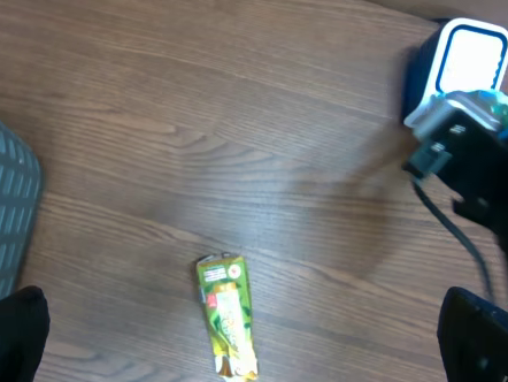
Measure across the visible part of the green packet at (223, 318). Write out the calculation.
Actual size ≈ 4.9 cm
Edge pixels: (206, 322), (251, 314)
Size in the image = √((251 − 206)² + (322 − 314)²) = 46 px
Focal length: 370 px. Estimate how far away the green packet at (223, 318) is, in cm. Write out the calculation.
Distance = focal length × actual size ÷ size in the image = 370 × 4.9 ÷ 46 = 39.4 cm
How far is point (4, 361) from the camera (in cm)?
8.0
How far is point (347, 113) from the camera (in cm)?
50.0
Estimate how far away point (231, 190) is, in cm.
47.1
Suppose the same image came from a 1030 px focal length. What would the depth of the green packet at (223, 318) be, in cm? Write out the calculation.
Distance = focal length × actual size ÷ size in the image = 1030 × 4.9 ÷ 46 = 109.7 cm
